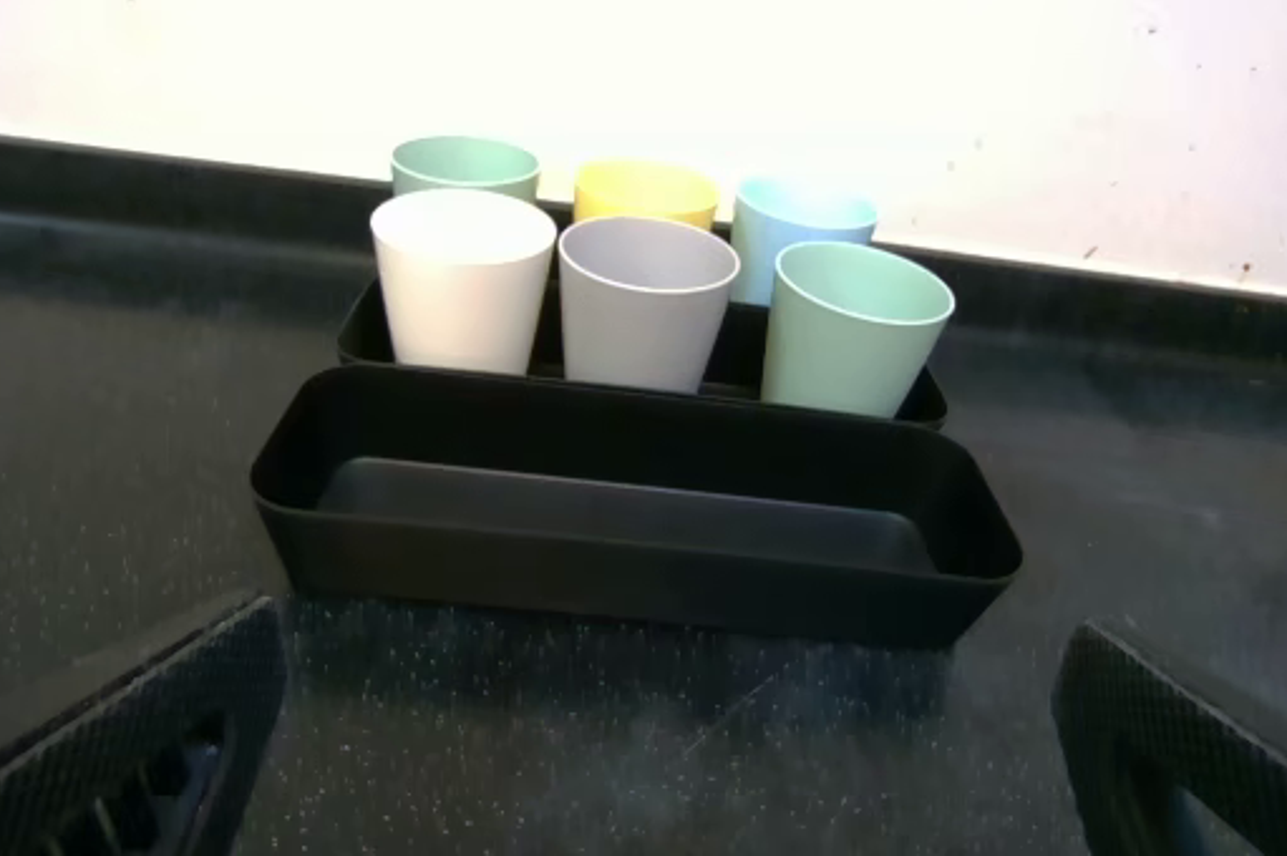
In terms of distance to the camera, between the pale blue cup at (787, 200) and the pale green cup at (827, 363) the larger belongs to the pale blue cup.
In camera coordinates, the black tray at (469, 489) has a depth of 33.6 centimeters.
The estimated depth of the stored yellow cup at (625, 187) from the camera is 45.1 centimeters.
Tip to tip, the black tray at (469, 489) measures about 26.6 centimeters.
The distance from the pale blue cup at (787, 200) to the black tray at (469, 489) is 24.8 centimeters.
